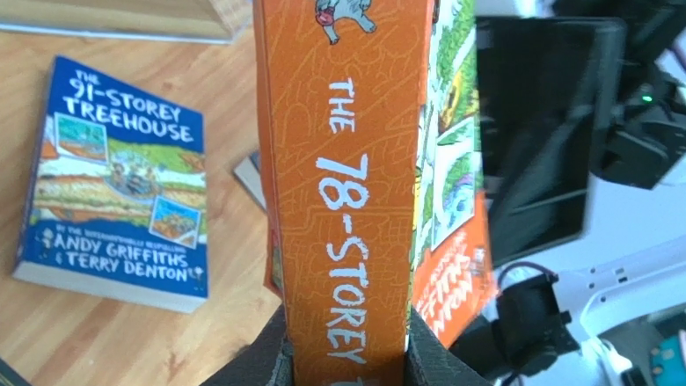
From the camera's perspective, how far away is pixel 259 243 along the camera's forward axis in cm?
55.0

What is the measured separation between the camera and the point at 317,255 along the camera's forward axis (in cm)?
9.6

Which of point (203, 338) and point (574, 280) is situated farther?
point (574, 280)

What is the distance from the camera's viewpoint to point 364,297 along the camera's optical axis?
100 millimetres

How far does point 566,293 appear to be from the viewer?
0.570 m

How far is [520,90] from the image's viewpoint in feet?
0.881

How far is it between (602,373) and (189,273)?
78.8cm

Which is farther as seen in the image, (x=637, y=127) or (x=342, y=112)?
(x=637, y=127)

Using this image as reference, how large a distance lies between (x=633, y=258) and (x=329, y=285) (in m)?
0.538

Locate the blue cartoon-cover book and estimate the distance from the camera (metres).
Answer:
(120,184), 0.443 metres

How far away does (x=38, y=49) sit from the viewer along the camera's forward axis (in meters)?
0.494

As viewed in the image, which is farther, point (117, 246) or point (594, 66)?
point (117, 246)

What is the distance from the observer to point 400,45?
0.266ft

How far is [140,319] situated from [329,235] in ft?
1.197

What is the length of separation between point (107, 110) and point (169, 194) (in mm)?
86

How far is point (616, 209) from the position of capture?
857 mm

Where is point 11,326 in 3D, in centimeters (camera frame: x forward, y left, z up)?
(35.3, 20.7, -8.4)

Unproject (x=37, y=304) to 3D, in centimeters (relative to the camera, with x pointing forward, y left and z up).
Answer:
(37.2, 20.1, -7.4)
